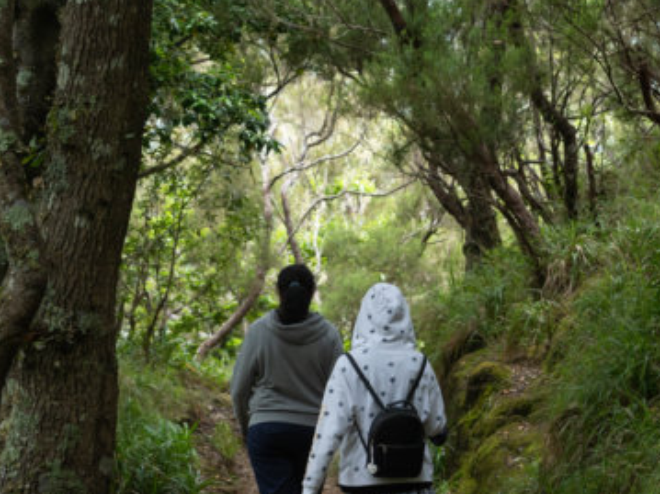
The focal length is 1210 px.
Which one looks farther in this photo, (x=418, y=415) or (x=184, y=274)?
(x=184, y=274)

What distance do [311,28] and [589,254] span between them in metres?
5.87

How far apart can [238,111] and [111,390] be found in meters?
6.69

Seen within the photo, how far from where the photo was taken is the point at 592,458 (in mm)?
6885

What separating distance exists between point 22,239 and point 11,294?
0.69 feet

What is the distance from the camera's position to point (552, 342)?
1001cm

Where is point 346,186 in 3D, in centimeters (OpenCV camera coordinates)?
(49, -179, 3545)

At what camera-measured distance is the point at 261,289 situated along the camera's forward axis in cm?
2481

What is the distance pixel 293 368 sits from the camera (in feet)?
21.6

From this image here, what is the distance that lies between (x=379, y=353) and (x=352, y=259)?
69.7 ft

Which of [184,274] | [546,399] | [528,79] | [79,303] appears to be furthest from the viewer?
[184,274]

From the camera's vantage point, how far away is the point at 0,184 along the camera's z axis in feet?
15.2

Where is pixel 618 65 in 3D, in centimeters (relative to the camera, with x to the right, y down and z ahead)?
(252, -159, 1049)

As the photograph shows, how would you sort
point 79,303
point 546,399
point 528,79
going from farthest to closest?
point 528,79 > point 546,399 > point 79,303

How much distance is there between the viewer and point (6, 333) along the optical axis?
4.50 metres

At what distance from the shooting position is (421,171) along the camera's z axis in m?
13.8

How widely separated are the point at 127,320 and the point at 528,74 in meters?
10.0

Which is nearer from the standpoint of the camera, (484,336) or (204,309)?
(484,336)

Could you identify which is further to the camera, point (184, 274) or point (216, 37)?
point (184, 274)

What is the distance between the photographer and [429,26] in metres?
13.7

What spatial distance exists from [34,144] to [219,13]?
27.6ft

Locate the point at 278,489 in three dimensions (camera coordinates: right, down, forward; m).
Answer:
(-0.27, 1.28, 6.51)

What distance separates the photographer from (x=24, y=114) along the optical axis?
628 centimetres
